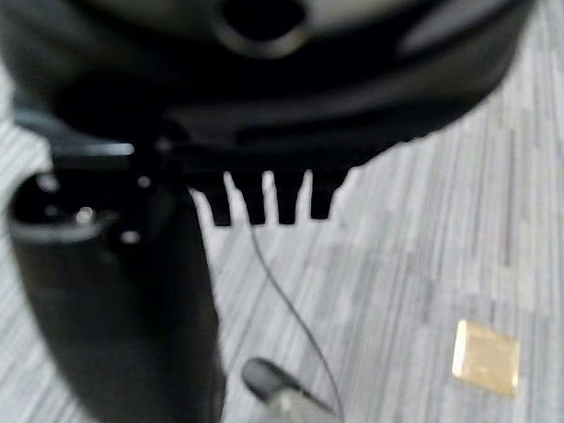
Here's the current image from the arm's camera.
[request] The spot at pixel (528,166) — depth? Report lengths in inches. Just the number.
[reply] 32.8
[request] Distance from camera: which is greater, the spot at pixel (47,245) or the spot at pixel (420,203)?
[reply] spot at pixel (420,203)
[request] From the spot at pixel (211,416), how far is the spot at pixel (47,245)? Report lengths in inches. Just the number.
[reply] 4.3
